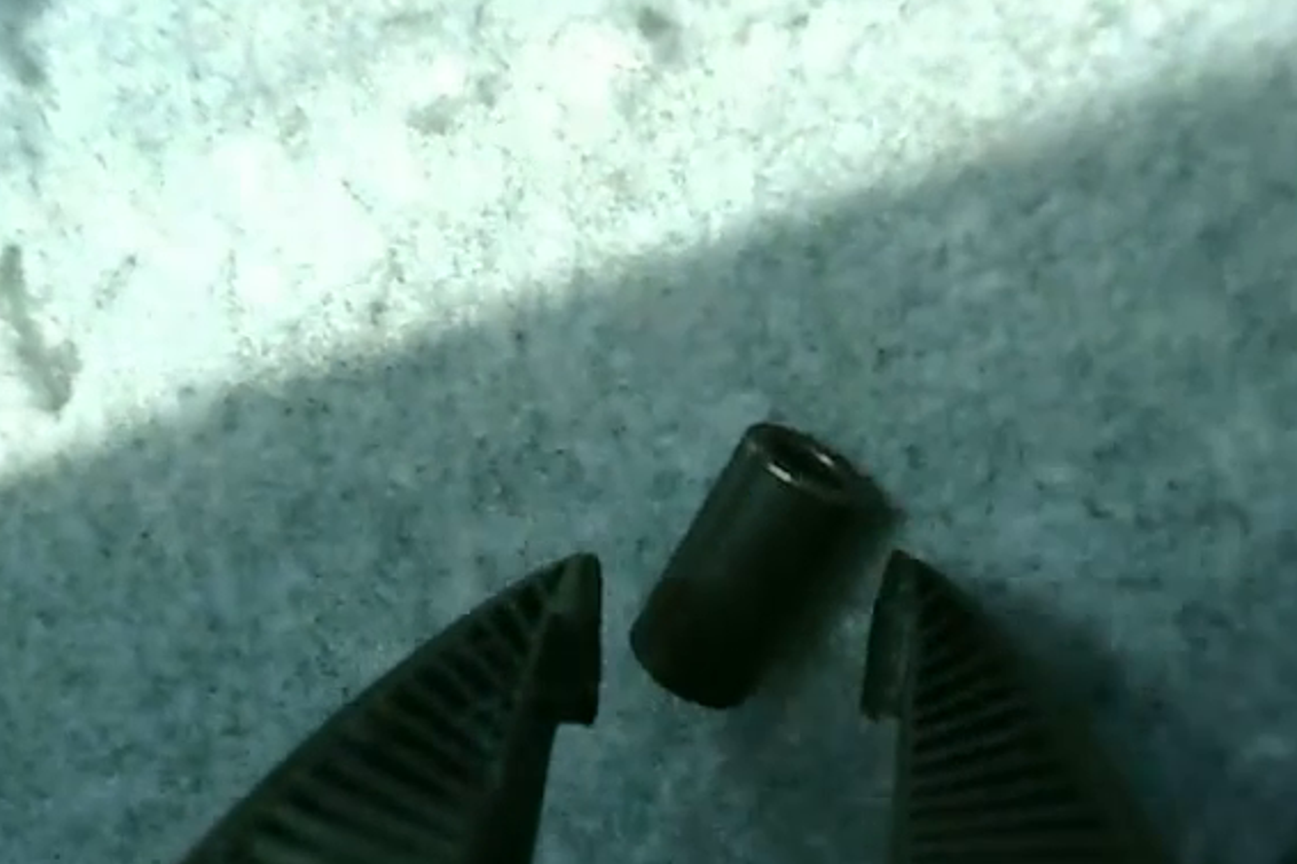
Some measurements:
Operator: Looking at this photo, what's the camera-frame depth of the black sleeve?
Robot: 12.5 centimetres.
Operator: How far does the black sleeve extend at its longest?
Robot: 3.7 centimetres.
